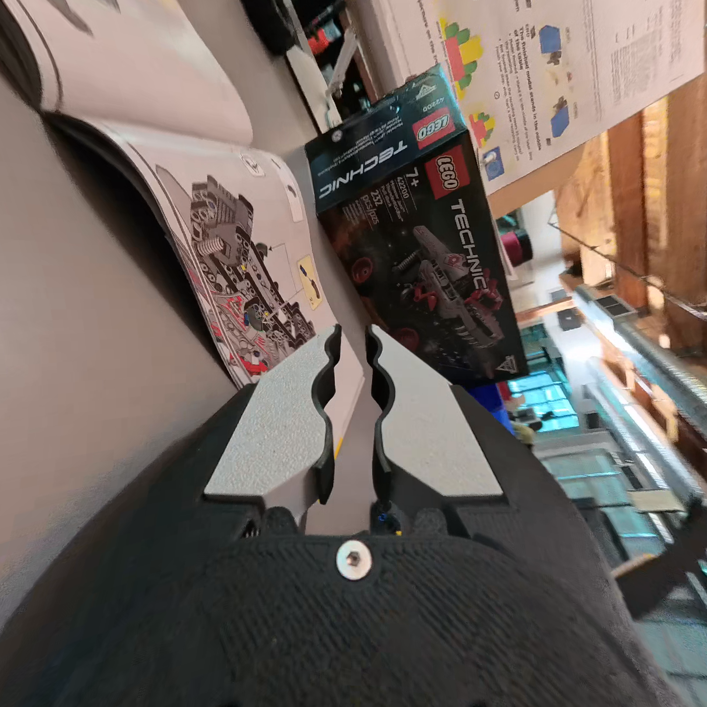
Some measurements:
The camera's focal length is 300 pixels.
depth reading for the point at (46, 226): 88 mm
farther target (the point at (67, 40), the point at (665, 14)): the point at (665, 14)
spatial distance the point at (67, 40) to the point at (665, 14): 620 mm
